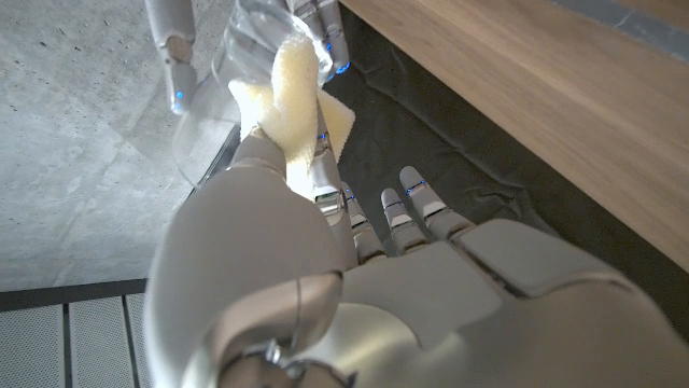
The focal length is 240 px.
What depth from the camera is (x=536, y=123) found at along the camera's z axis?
338 millimetres

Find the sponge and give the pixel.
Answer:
[291, 92]

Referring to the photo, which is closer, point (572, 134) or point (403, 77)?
point (572, 134)

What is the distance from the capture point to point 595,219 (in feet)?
1.146

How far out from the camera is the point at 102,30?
0.598m

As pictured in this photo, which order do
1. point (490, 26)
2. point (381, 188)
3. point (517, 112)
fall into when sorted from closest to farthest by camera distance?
point (490, 26), point (517, 112), point (381, 188)

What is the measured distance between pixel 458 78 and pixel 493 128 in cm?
10.5

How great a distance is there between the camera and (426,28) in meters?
0.397

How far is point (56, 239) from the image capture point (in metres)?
0.882

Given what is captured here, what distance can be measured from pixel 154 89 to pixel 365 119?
2.199ft

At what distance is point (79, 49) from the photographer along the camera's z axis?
596mm

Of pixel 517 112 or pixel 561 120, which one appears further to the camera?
pixel 517 112

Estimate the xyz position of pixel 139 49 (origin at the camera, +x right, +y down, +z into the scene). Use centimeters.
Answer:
(-54.8, -38.1, 65.7)

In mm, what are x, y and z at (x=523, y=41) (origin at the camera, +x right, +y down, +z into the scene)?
(198, -157, 258)

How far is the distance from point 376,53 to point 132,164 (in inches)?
35.50

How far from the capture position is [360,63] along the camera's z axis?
613 mm

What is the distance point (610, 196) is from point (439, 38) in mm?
316

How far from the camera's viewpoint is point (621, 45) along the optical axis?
186 mm
